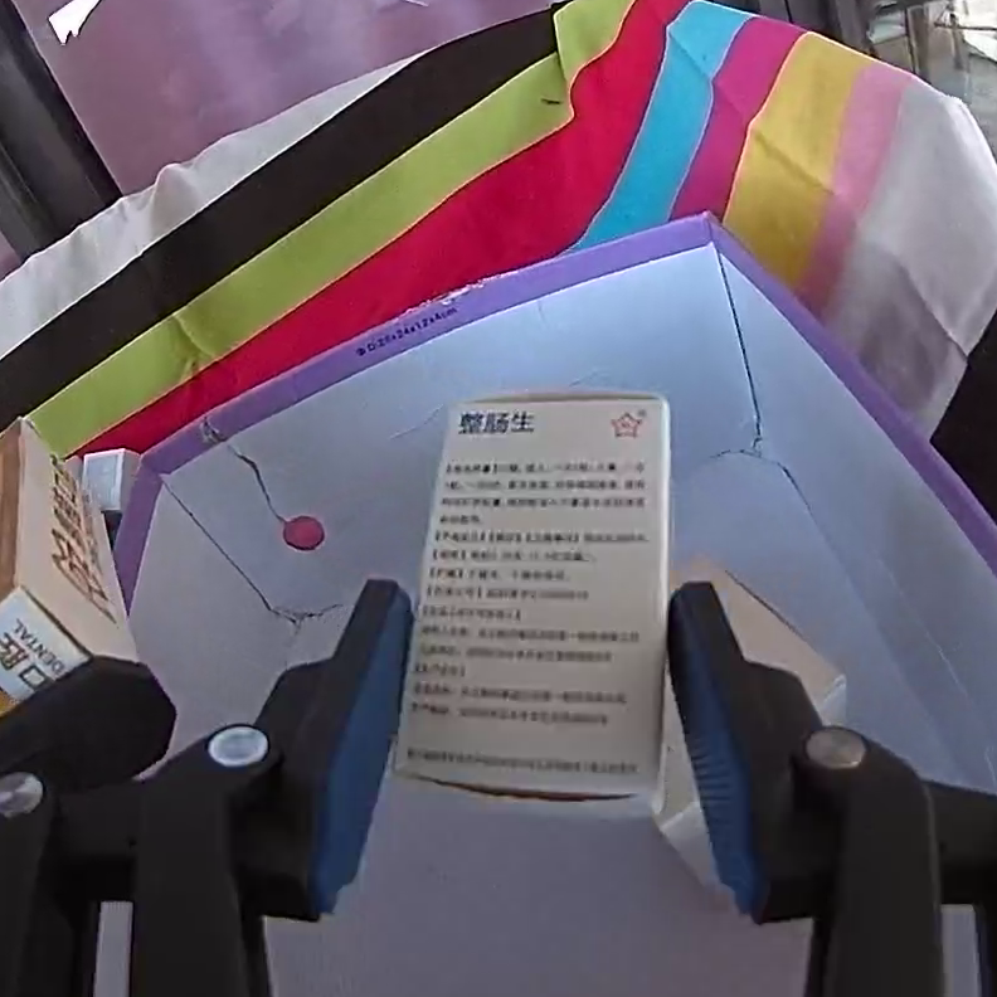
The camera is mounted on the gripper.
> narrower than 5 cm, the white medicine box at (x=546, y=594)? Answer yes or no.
Yes.
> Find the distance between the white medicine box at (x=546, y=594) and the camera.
~11.4 cm.
